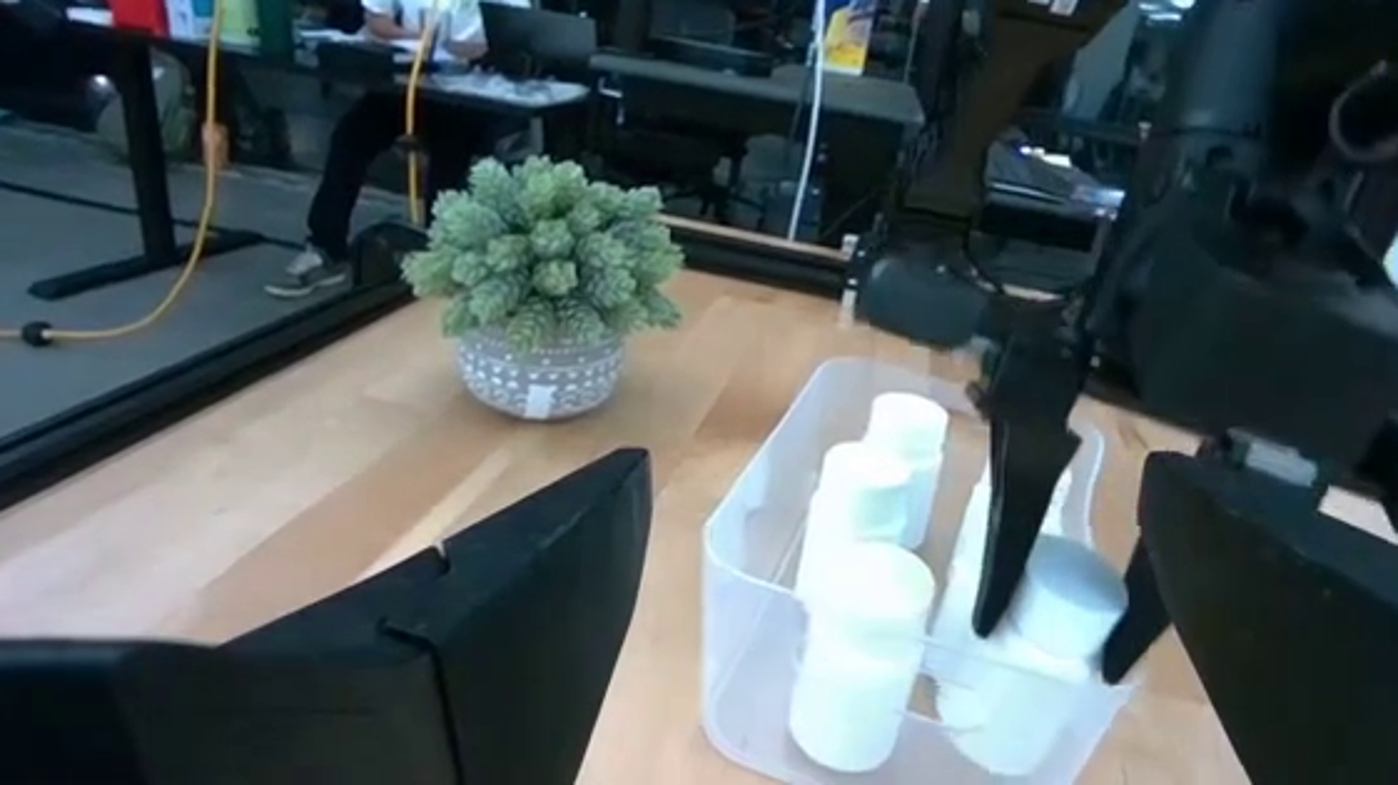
Operator: Would the cap near (x=1070, y=601) fit inside a box that only just holds the green plant?
Robot: yes
Operator: To push the cap near (x=1070, y=601) off the farther of the photo's left and right edges, which side of it do I poke, right or left?
Robot: right
Operator: If the green plant were moved to exactly where the cap near (x=1070, y=601) is, would it look smaller in the photo?
Robot: no
Operator: Seen from the camera, does reaching the green plant from its right put the hand between the cap near (x=1070, y=601) and the green plant?
Robot: yes
Operator: Would `dist(the white bottle near (x=865, y=614)) < dist(the green plant)` evaluate to true, with dist measured from the camera?
Robot: yes
Operator: Looking at a see-through print of this image from the printed side, is the white bottle near (x=865, y=614) to the right or left of the green plant?
Robot: right
